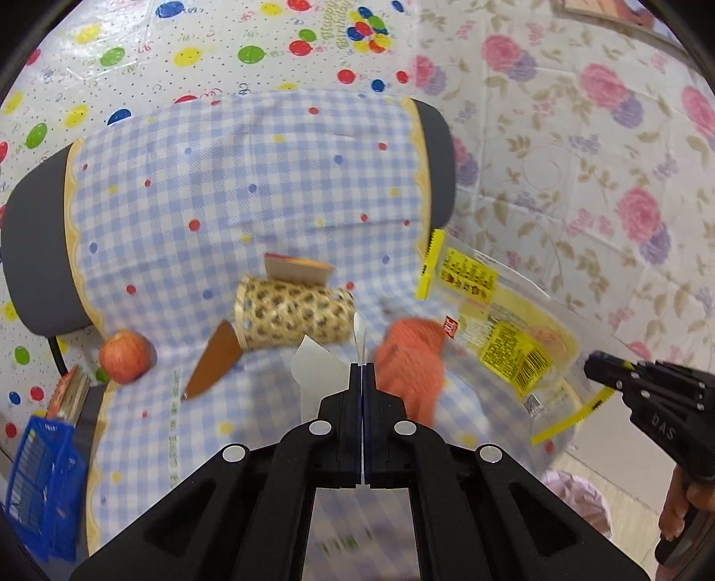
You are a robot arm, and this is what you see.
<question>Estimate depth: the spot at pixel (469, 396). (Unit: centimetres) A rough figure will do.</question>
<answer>27 centimetres</answer>
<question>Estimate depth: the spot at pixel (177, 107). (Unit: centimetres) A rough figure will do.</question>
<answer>24 centimetres</answer>
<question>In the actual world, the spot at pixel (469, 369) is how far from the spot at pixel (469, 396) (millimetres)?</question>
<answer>44 millimetres</answer>
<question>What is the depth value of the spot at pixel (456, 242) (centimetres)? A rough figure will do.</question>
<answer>23 centimetres</answer>
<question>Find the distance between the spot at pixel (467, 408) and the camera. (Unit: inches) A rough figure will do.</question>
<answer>10 inches</answer>
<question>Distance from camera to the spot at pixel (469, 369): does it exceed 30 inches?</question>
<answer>no</answer>
